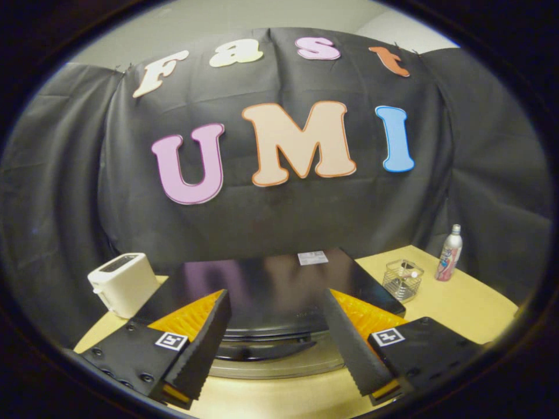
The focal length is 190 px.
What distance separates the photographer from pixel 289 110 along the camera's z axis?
56.9 centimetres

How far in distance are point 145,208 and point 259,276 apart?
0.655 meters

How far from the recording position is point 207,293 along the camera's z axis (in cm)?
23.6

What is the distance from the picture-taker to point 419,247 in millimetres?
724

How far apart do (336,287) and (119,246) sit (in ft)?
3.228

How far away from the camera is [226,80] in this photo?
550 millimetres

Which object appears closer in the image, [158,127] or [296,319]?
[296,319]

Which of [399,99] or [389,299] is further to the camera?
[399,99]

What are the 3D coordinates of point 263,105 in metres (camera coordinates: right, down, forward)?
(-0.054, -0.413, 0.562)

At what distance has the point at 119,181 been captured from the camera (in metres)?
0.624

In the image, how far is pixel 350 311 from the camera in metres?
0.097

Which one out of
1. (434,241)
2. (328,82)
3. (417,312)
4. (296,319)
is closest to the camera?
(296,319)

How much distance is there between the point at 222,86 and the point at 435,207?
3.653ft

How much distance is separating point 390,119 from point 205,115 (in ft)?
2.296

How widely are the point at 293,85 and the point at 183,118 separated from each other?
17.00 inches

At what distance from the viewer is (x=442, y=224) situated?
0.715m

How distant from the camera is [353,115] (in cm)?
57.4

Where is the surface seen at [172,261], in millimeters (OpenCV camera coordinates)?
(-461, 248, 697)

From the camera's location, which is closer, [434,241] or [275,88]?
[275,88]

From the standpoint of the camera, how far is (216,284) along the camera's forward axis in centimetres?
26.0

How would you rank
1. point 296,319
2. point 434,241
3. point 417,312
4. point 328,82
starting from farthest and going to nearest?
point 434,241 > point 328,82 > point 417,312 > point 296,319

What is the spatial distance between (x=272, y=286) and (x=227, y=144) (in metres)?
0.545

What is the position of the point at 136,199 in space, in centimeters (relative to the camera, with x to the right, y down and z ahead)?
(-60.4, -5.4, 64.3)
